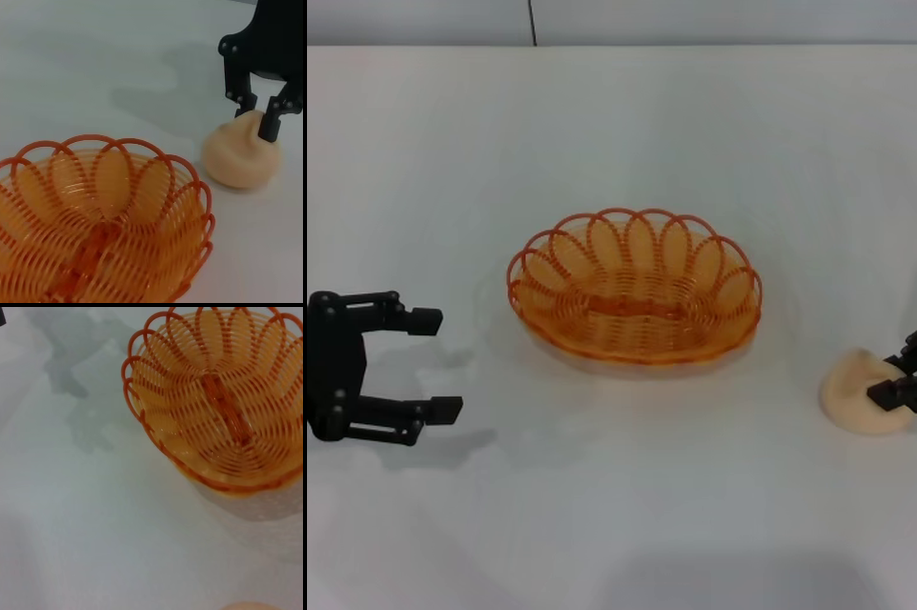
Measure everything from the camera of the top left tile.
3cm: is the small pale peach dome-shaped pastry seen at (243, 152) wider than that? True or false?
true
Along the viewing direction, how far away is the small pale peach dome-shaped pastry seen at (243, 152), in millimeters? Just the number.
443
